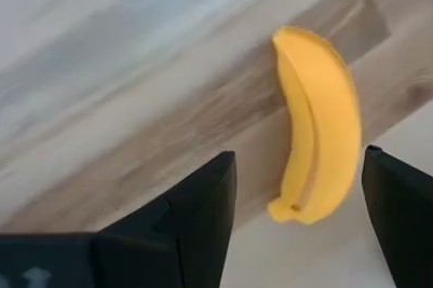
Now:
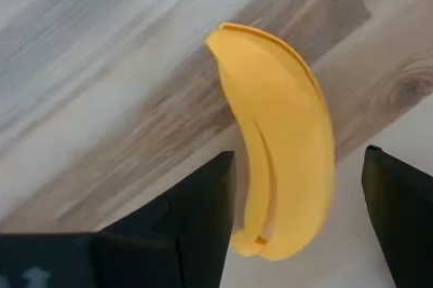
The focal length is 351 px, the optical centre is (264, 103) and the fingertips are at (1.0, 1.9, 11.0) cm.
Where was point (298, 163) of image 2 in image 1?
[338, 139]
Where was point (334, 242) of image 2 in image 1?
[346, 221]
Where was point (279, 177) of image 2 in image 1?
[322, 149]
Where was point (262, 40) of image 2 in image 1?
[316, 41]
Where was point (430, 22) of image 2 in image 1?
out of view
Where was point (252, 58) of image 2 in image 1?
[310, 55]
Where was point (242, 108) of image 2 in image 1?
[297, 93]
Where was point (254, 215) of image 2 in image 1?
[291, 185]
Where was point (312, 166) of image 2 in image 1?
[348, 143]
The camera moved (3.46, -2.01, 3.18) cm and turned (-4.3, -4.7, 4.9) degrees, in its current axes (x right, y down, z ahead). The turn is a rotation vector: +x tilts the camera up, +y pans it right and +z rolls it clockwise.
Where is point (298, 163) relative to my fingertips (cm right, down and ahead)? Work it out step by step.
Same point in image 1: (338, 139)
Lens distortion: small
Without the rotation = (338, 139) rotated by (4.3, 4.7, -4.9) degrees = (370, 105)
Parallax in x = 370 - 298 = 72 px
Pixels from centre = 370 - 264 = 106 px
Depth = (focal length * move right - pixels from centre * move ahead) / parallax = (351 * 3.46 - 106 * 3.18) / 72 = (1214.46 - 337.08) / 72 = 877.38 / 72 = 12.2 cm
Right of the camera = (x - centre x) * depth / focal length = (298 - 264) * 12.2 / 351 = 1.2 cm
Down from the camera = (y - centre y) * depth / focal length = (163 - 103) * 12.2 / 351 = 2.1 cm
From the fingertips = (right, down, depth) - fingertips = (1.2, 2.1, 12.2) - (1.0, 1.9, 11.0) = (0.2, 0.2, 1.2) cm
Would closing now pinch that exact spot? maybe
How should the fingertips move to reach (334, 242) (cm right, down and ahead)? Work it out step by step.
Same point in image 1: (346, 221)
Lens distortion: small
Without the rotation = (346, 221) rotated by (4.3, 4.7, -4.9) degrees = (384, 186)
Parallax in y = 186 - 242 = -56 px
Pixels from centre = 186 - 103 = 83 px
Depth = (focal length * move down - pixels from centre * move ahead) / parallax = (351 * (-2.01) - 83 * 3.18) / (-56) = (-705.51 - 263.94) / (-56) = -969.45 / (-56) = 17.3 cm
Right of the camera = (x - centre x) * depth / focal length = (334 - 264) * 17.3 / 351 = 3.5 cm
Down from the camera = (y - centre y) * depth / focal length = (242 - 103) * 17.3 / 351 = 6.9 cm
From the fingertips = (right, down, depth) - fingertips = (3.5, 6.9, 17.3) - (1.0, 1.9, 11.0) = (2.5, 5.0, 6.3) cm
Would closing now pinch that exact spot? no
